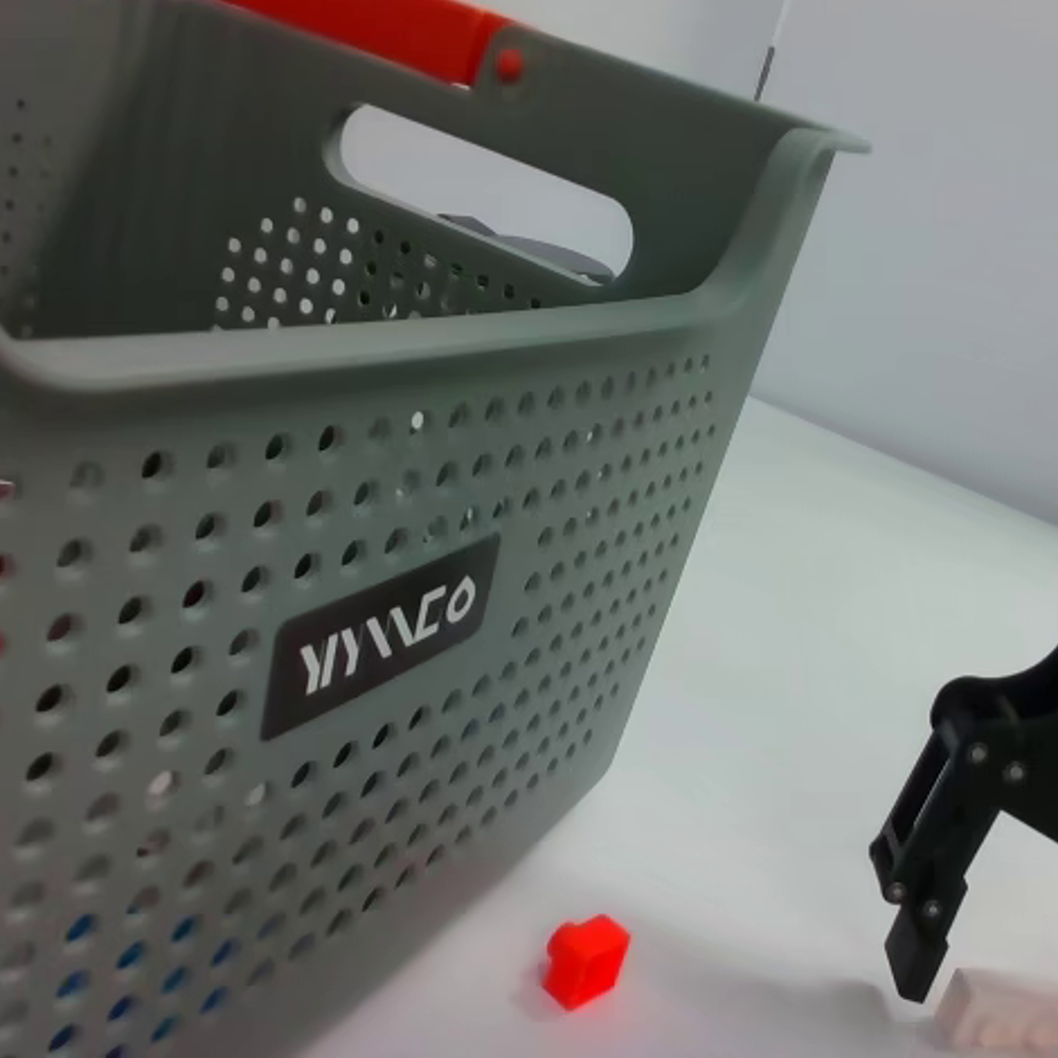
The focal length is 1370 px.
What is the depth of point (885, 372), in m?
0.86
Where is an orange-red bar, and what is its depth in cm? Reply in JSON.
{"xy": [379, 14], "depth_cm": 42.1}
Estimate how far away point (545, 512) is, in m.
0.27
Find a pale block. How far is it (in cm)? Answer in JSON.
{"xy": [1005, 1016], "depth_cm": 34.2}
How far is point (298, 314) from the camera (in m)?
0.45
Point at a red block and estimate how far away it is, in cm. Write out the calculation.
Location: (584, 960)
Edge pixels: (565, 1009), (599, 914)
Apparent size = sqrt((599 - 565)**2 + (1009 - 914)**2) = 101 px
Real size ~ 2.2 cm
Depth = focal length * real size / apparent size = 1370 * 2.2 / 101 = 29.8 cm
